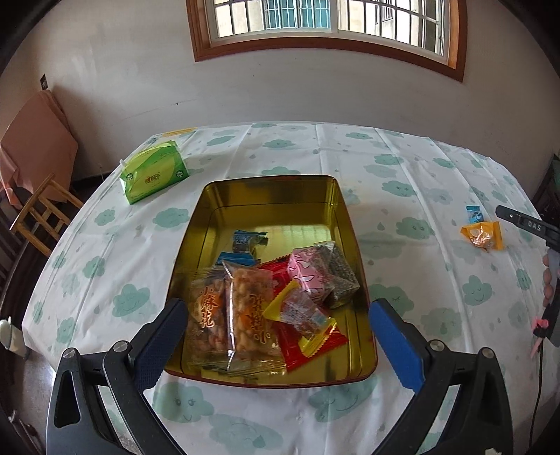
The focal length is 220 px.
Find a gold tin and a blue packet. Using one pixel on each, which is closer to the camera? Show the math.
Gold tin: at (300, 210), depth: about 30.2 cm
Blue packet: at (247, 256), depth: about 23.1 cm
Depths: 23.1 < 30.2
Closer: blue packet
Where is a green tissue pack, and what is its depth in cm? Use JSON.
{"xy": [154, 168], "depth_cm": 33.6}
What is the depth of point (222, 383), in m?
0.128
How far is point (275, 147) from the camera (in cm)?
43.2
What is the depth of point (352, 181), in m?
0.341
